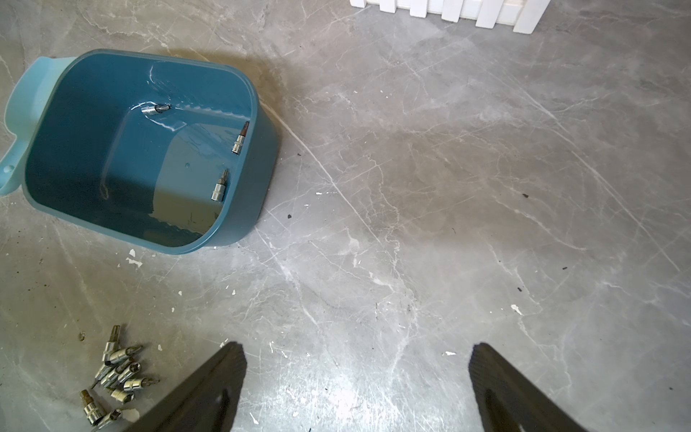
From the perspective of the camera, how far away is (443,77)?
261 millimetres

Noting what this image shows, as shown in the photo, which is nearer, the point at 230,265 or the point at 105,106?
the point at 230,265

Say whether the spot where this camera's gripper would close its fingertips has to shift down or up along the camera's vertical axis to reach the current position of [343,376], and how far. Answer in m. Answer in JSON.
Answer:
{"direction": "down", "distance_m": 0.089}

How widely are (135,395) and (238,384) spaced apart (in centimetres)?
27.2

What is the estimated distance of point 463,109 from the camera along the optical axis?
0.251 meters

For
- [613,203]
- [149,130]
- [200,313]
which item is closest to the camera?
[613,203]

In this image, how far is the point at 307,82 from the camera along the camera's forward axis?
0.288m

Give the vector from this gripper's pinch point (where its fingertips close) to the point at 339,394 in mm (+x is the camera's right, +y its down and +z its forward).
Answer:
(-11, 103, 130)

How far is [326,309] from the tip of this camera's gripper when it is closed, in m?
0.151

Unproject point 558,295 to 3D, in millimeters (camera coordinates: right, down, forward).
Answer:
(178, 64, 210)

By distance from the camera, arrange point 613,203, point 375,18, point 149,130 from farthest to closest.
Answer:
point 149,130, point 375,18, point 613,203

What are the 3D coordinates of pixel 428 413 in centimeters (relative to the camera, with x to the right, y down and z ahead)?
(6.7, 15.9, 21.1)

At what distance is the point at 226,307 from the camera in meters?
0.258

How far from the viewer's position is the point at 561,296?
209 millimetres

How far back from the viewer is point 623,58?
23.4cm

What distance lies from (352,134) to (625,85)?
26.2 centimetres

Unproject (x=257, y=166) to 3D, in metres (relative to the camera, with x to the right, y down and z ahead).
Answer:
(-0.089, -0.044, 0.231)

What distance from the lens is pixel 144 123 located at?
31.2 centimetres

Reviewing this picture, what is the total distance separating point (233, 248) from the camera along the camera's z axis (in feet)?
0.879

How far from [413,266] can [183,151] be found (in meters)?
0.298

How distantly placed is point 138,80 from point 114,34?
0.161 meters

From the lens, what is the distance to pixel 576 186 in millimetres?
222

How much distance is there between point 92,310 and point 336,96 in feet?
1.207

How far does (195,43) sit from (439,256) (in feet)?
1.313

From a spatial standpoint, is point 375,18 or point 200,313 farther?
point 375,18

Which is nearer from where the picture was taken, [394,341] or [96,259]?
[394,341]

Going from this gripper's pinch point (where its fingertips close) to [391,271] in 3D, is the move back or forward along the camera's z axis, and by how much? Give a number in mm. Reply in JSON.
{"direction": "forward", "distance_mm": 141}
